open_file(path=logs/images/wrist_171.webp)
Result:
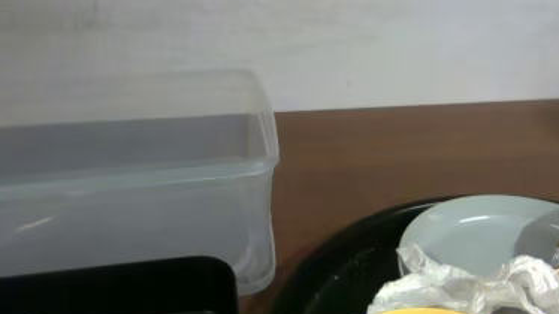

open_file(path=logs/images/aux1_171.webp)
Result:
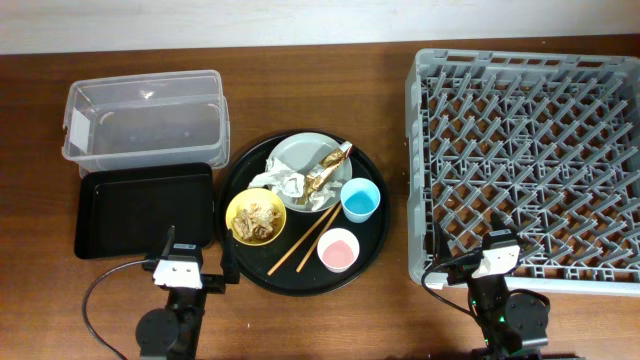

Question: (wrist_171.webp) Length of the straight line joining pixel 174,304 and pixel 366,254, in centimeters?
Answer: 14.7 cm

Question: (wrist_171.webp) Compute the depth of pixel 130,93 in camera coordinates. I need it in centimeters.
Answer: 46.0 cm

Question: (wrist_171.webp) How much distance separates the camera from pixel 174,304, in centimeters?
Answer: 31.8 cm

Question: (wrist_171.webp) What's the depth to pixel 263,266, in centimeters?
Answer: 35.3 cm

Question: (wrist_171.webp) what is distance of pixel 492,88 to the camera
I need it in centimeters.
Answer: 63.4 cm

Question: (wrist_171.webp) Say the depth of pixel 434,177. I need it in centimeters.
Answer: 47.9 cm

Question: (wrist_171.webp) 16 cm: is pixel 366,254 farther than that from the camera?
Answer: yes

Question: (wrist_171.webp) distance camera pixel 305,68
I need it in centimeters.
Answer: 60.5 cm

